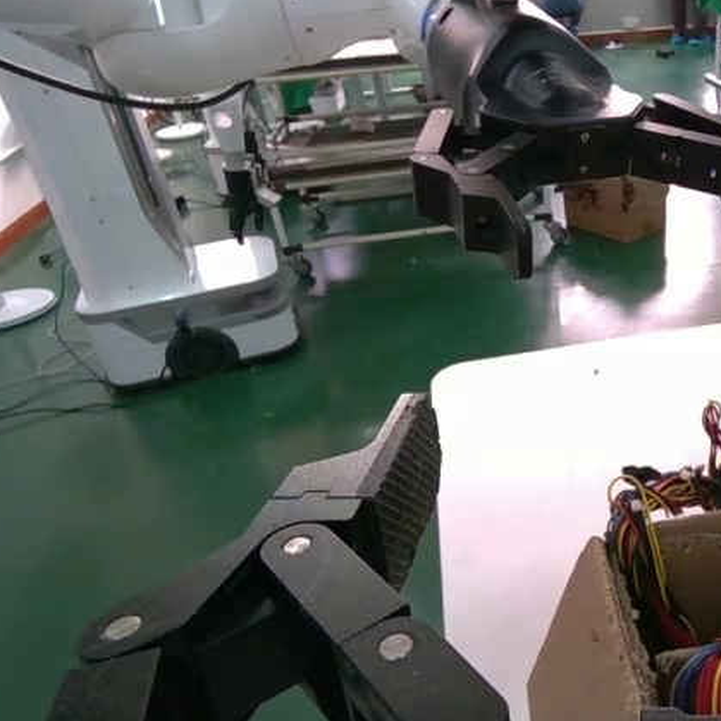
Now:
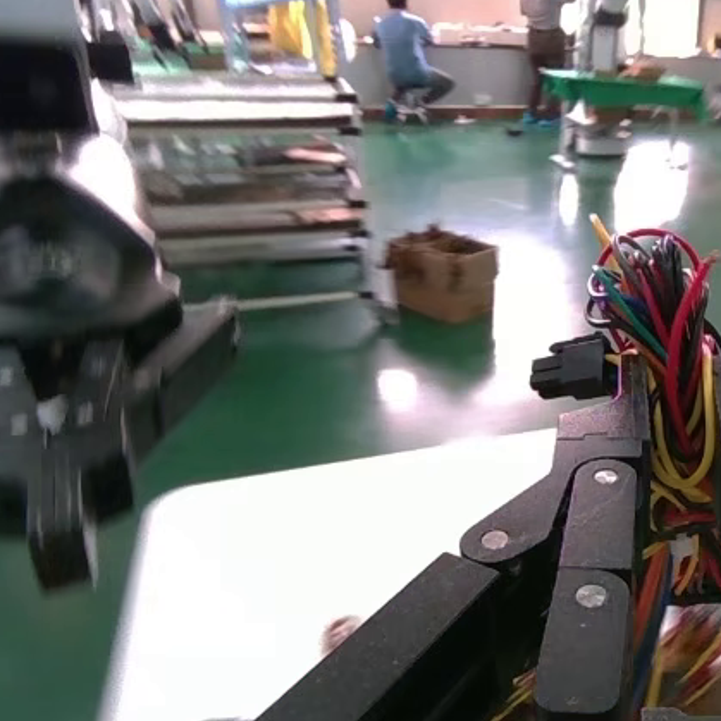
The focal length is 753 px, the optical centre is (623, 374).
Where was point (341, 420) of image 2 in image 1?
[532, 331]
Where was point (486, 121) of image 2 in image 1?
[634, 44]
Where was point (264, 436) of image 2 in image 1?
[463, 346]
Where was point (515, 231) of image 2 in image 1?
hidden
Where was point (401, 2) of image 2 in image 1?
out of view
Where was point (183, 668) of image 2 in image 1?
[492, 500]
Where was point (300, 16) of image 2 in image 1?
out of view
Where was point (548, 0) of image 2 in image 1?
out of view
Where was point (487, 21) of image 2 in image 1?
out of view
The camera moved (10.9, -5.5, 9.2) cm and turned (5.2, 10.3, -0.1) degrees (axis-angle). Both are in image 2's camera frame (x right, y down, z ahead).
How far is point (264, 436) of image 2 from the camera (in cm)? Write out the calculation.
Same point in image 1: (463, 346)
Lens distortion: small
Without the rotation = (463, 346) rotated by (-5.2, -10.3, 0.1) degrees = (314, 415)
Parallax in x = 314 - 264 = 50 px
Pixels from centre = 314 - 623 = -309 px
Depth = (focal length · move right - pixels from centre · move ahead) / parallax = (753 · 10.9 - (-309) · 9.2) / 50 = (8207.7 - (-2842.8)) / 50 = 11050.5 / 50 = 221.0 cm
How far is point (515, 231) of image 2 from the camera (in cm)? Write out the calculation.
Same point in image 1: hidden, so can't triangulate
Depth by eye ≈ 379.4 cm
